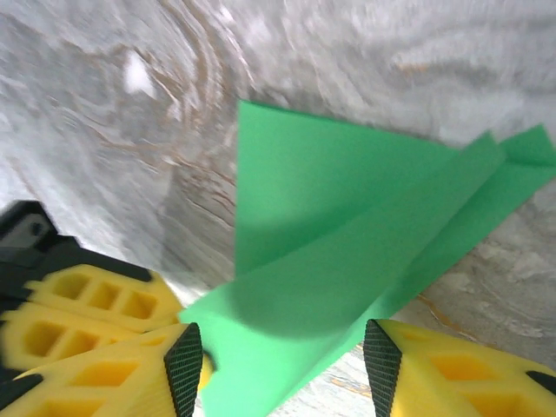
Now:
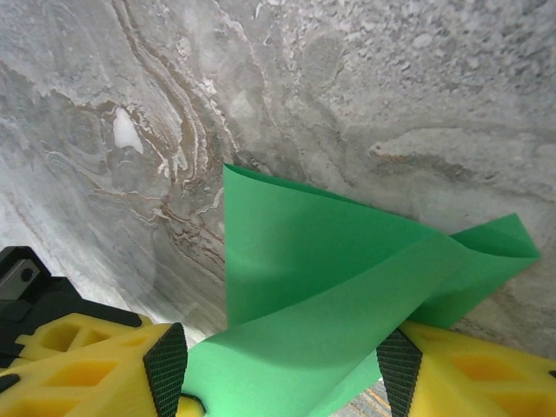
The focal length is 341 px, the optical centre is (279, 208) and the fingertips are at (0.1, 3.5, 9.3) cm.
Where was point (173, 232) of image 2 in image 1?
[181, 179]
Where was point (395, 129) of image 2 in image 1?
[418, 35]
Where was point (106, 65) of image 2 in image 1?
[118, 5]
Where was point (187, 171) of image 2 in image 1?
[198, 110]
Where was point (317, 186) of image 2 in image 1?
[334, 109]
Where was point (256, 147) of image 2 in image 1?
[272, 74]
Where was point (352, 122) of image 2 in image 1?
[372, 34]
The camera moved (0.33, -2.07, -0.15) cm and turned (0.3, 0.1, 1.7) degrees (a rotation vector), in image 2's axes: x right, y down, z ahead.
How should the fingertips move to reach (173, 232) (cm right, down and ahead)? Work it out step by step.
Same point in image 1: (181, 179)
Lens distortion: small
Corrected for the turn = (181, 179) rotated by (-0.3, -0.1, -1.7) degrees = (180, 184)
Shift in y = 184 − 232 = -48 px
Pixels from centre = 184 − 208 = -24 px
Depth = (focal length × move down − pixels from centre × move ahead) ÷ shift = (341 × (-2.07) − (-24) × (-0.15)) ÷ (-48) = (-705.87 − 3.6) ÷ (-48) = -709.47 ÷ (-48) = 14.8 cm
Right of the camera = (x − centre x) × depth ÷ focal length = (173 − 279) × 14.8 ÷ 341 = -4.6 cm
Down from the camera = (y − centre y) × depth ÷ focal length = (232 − 208) × 14.8 ÷ 341 = 1.0 cm
From the fingertips = (right, down, depth) − fingertips = (-4.6, 1.0, 14.8) − (0.1, 3.5, 9.3) = (-4.7, -2.5, 5.5) cm
Is that point where the fingertips would close? no
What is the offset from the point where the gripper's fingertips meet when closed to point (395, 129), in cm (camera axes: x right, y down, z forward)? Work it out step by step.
Same point in image 1: (418, 35)
Lens distortion: small
Corrected for the turn = (418, 35) rotated by (-0.3, -0.1, -1.7) degrees = (412, 33)
Shift in y = 33 − 129 = -96 px
Pixels from centre = 33 − 208 = -175 px
Depth = (focal length × move down − pixels from centre × move ahead) ÷ shift = (341 × (-2.07) − (-175) × (-0.15)) ÷ (-96) = (-705.87 − 26.25) ÷ (-96) = -732.12 ÷ (-96) = 7.6 cm
Right of the camera = (x − centre x) × depth ÷ focal length = (395 − 279) × 7.6 ÷ 341 = 2.6 cm
Down from the camera = (y − centre y) × depth ÷ focal length = (129 − 208) × 7.6 ÷ 341 = -1.8 cm
From the fingertips = (right, down, depth) − fingertips = (2.6, -1.8, 7.6) − (0.1, 3.5, 9.3) = (2.5, -5.3, -1.7) cm
Is that point where the fingertips would close? no
